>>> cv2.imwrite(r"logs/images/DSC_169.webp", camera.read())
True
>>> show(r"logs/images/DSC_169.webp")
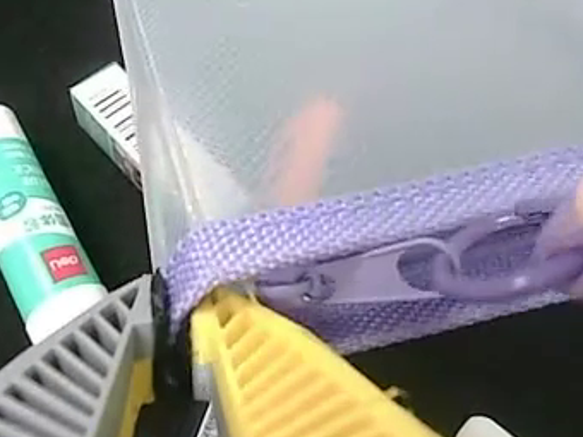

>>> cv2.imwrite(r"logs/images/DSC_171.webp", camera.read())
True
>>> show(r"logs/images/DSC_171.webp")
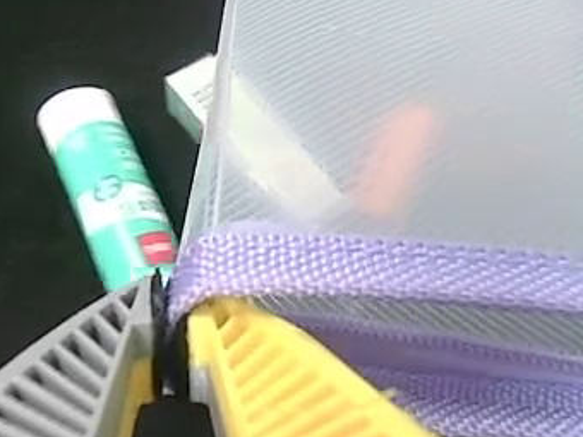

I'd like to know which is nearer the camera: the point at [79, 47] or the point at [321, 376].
the point at [321, 376]
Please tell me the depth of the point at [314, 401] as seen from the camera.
0.102 m
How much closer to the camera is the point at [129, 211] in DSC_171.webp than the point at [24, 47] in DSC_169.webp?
0.053 m
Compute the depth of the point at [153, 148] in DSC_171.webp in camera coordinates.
0.220 m
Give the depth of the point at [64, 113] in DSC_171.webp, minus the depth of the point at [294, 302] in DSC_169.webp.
0.067 m
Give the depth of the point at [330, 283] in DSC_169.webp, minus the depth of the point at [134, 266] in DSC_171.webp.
-0.049 m
